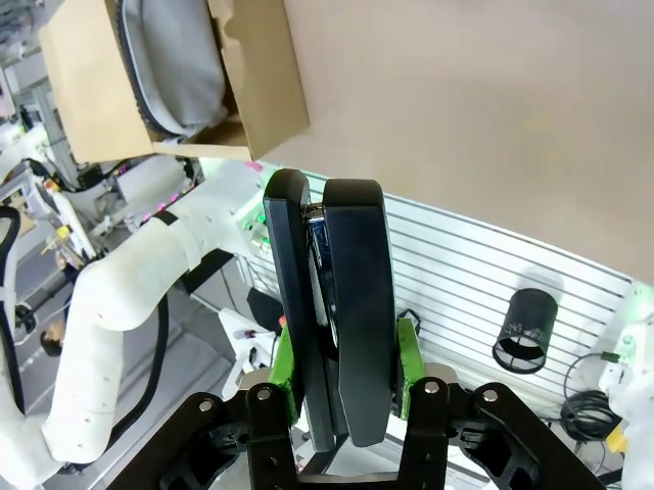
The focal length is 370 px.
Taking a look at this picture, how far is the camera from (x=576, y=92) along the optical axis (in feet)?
0.68

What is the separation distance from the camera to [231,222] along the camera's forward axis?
2.124ft

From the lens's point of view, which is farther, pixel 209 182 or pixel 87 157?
pixel 209 182

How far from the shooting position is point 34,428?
0.42 meters

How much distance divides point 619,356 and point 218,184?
0.72 meters

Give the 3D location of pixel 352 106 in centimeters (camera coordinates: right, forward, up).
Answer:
(2.4, 32.8, 13.6)

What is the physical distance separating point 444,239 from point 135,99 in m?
0.46

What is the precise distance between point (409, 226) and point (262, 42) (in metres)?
0.36

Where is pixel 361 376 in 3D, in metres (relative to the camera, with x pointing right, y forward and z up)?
(0.012, 0.128, -0.044)

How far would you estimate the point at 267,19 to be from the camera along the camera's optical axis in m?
0.28

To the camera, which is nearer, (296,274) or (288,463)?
(288,463)

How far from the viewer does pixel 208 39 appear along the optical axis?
338 millimetres

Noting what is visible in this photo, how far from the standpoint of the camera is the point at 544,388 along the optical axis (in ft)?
1.92

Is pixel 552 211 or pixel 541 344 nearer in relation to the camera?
pixel 552 211

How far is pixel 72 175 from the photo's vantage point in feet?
5.36

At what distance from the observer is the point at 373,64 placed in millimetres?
289

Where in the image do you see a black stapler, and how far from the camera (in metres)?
[341,315], 0.119 metres

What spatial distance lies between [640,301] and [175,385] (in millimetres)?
3493
